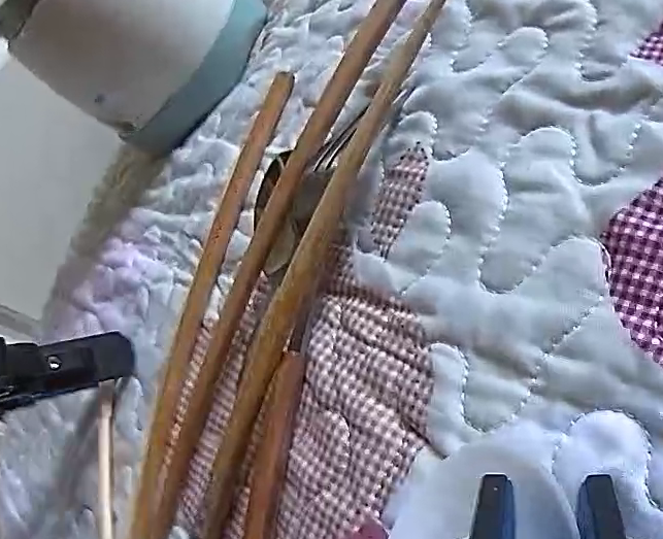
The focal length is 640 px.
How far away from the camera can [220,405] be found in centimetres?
21.1

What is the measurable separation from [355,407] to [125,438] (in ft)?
0.44

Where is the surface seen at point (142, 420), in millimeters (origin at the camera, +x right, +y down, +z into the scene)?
(-80, 58, 250)

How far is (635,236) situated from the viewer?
0.13 m

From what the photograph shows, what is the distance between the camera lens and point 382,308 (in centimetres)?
17.8

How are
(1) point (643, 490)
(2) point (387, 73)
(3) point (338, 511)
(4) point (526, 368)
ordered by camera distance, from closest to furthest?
(1) point (643, 490) < (4) point (526, 368) < (3) point (338, 511) < (2) point (387, 73)

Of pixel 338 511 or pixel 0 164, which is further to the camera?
pixel 0 164

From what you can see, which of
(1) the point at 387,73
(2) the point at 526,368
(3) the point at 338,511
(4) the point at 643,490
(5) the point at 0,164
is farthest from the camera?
(5) the point at 0,164

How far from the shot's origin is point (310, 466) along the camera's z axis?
17.1cm

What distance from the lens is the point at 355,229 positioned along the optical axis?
0.653 feet

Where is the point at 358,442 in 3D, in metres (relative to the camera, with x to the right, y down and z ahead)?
(0.006, 0.045, 0.162)

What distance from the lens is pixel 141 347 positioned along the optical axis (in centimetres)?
27.2

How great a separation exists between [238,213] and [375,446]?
0.12 metres

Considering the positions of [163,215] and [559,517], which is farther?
[163,215]

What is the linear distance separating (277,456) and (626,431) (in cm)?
10.0

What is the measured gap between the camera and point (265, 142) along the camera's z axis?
253 millimetres

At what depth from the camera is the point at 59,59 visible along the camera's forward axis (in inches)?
11.29

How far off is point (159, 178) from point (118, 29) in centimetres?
8.4

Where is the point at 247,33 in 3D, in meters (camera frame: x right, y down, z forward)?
(-0.050, -0.122, 0.319)

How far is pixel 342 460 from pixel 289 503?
23mm

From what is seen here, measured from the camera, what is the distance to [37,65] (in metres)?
0.29

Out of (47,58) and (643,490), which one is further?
(47,58)

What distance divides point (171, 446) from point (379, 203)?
11.6 cm
